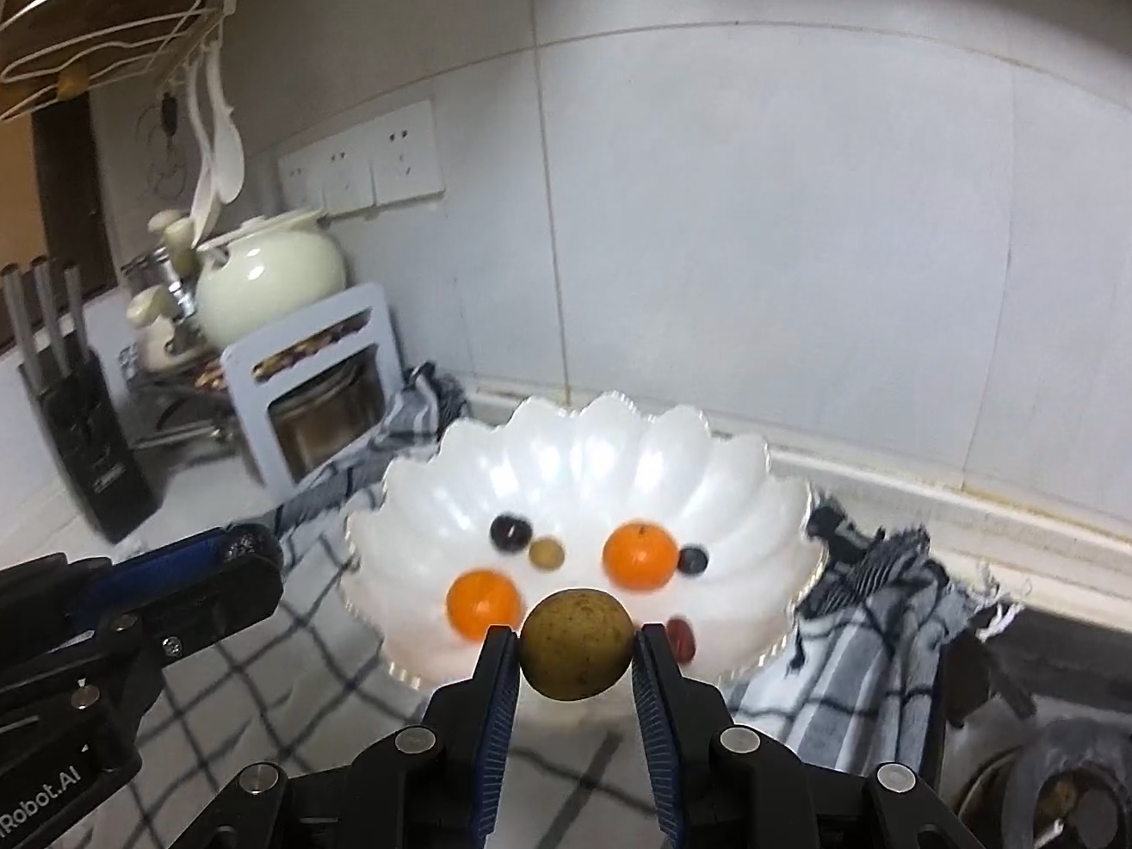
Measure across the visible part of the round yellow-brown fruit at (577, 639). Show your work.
Actual size ≈ 2.6 cm
Edges: (574, 701), (581, 588)
Size in the image = √((581 - 574)² + (701 - 588)²) = 113 px
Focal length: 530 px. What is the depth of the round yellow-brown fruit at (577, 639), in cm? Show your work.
Depth = focal length × actual size / size in the image = 530 × 2.6 / 113 = 12.2 cm
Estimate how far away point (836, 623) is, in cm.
28.9
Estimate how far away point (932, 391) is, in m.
0.304
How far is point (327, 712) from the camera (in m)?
0.274
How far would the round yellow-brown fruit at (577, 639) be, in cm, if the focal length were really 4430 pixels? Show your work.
Depth = focal length × actual size / size in the image = 4430 × 2.6 / 113 = 101.9 cm
